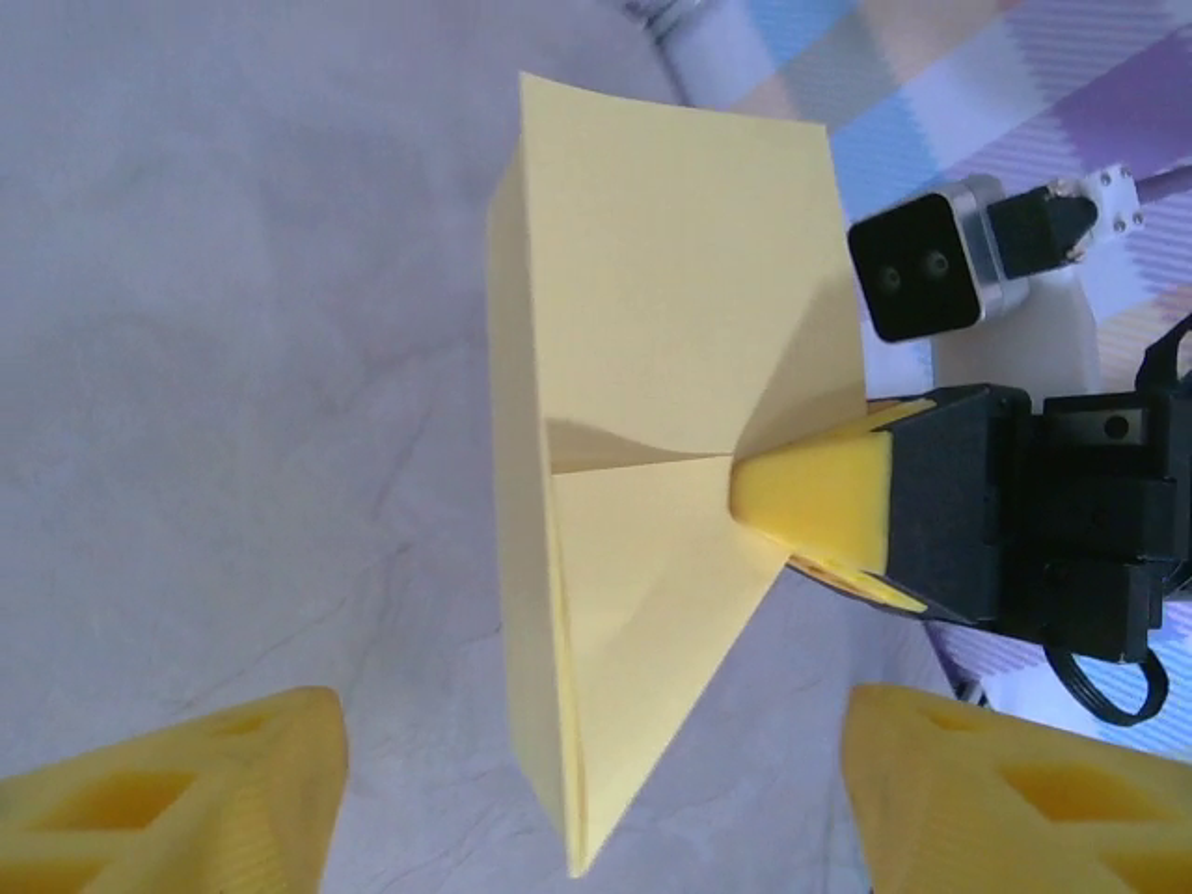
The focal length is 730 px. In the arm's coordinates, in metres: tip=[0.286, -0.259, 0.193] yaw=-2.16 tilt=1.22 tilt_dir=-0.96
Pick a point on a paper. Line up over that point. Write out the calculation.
Paper: at (677, 326)
Where the gripper would land: (131, 851)
Offset right in the image: about 0.042 m
Offset up in the image: about 0.108 m
Image right, in the arm's axes = (cos(yaw), sin(yaw)) = (cos(-2.16), sin(-2.16)) = (-0.556, -0.831)
Image up, in the arm's axes = (-sin(yaw), cos(yaw)) = (0.831, -0.556)
Move = offset right * image right + offset up * image up = 0.042 * (-0.556, -0.831) + 0.108 * (0.831, -0.556) = (0.066, -0.095) m
New position = tip + move = (0.286, -0.259) + (0.066, -0.095) = (0.352, -0.354) m
Length of the move = sqrt(0.066^2 + (-0.095)^2) = 0.116 m
Lined up before moving (within 0.02 m)? 0.116 >= 0.02, so no
